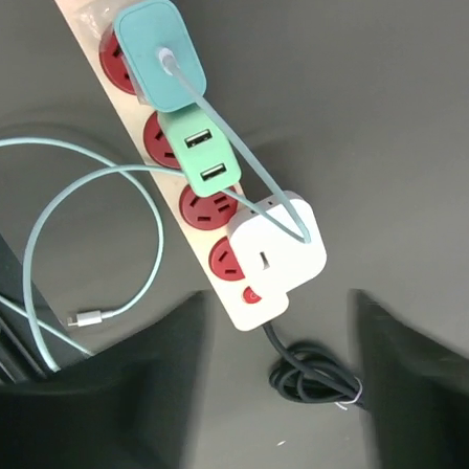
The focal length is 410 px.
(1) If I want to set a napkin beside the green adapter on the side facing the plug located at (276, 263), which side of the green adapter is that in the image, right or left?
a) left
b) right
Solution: b) right
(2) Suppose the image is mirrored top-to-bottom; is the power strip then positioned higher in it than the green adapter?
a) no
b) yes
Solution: b) yes
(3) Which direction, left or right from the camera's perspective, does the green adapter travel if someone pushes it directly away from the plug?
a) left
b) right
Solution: a) left
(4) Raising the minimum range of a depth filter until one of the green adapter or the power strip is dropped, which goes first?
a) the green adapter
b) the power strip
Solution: a) the green adapter
